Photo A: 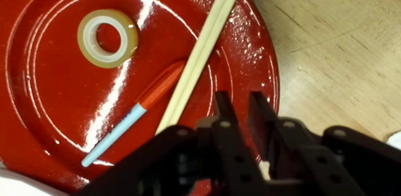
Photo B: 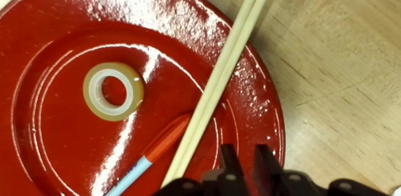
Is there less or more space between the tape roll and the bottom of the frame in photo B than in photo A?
Less.
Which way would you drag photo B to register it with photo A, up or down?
Up.
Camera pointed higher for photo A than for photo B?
No.
